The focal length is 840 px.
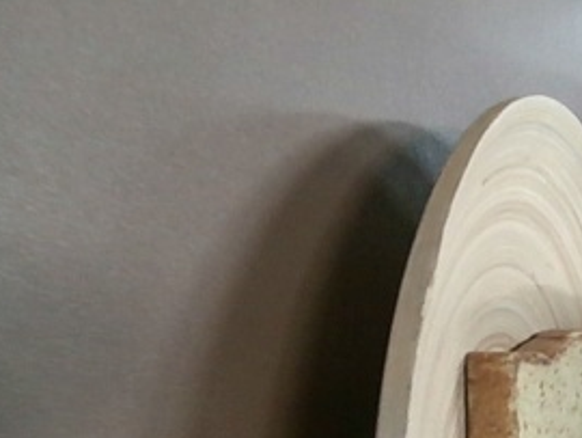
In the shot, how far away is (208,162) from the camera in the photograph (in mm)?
202

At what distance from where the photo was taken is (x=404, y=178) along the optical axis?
0.287 m

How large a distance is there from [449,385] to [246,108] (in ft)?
0.319

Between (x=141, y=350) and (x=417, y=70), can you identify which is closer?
(x=141, y=350)

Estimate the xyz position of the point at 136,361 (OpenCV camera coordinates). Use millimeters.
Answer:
(-31, 29, 176)

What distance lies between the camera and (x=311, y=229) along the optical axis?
235 millimetres

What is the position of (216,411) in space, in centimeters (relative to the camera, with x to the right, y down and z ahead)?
(-1.7, 4.4, 19.3)

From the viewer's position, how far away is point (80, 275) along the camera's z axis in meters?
0.167

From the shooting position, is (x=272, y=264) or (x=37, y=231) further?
(x=272, y=264)

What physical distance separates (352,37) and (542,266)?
0.107 metres

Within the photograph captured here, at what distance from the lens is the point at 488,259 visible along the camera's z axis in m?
0.261

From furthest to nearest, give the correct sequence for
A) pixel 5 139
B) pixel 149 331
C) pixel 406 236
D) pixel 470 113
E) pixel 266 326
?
pixel 470 113 → pixel 406 236 → pixel 266 326 → pixel 149 331 → pixel 5 139

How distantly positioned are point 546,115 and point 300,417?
0.130 m

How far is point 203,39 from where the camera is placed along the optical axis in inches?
8.12

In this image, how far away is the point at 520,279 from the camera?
28.7 cm

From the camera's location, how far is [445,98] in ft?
1.064

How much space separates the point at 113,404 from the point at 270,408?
0.052m

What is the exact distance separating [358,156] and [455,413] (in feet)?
0.275

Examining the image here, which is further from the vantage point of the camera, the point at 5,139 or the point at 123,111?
the point at 123,111

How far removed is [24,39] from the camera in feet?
0.539

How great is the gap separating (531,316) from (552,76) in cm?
20.1

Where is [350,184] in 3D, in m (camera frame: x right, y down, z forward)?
(0.018, -0.010, 0.256)

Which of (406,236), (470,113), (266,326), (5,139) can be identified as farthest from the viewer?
(470,113)
